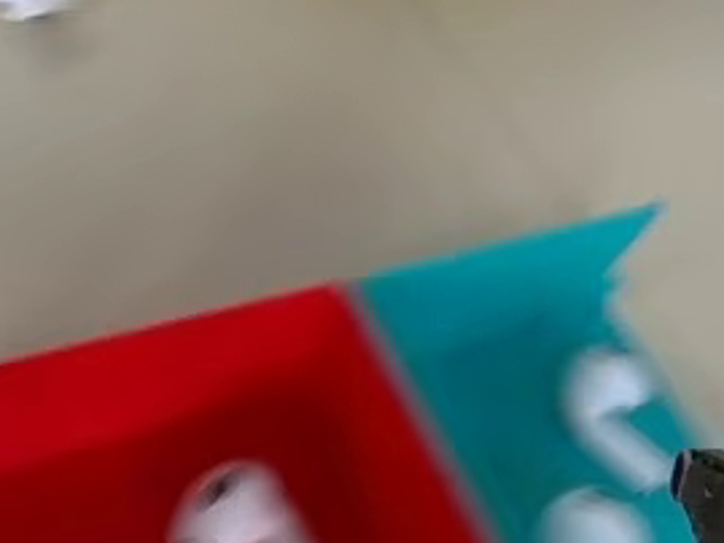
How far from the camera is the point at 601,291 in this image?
10.74 inches

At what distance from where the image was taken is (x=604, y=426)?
0.800 ft

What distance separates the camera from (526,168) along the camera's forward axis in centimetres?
30.4

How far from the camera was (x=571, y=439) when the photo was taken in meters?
0.244

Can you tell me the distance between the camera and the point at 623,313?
0.276 meters

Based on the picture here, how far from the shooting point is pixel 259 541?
0.205 metres

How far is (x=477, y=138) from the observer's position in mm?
308

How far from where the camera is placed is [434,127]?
30.7 centimetres
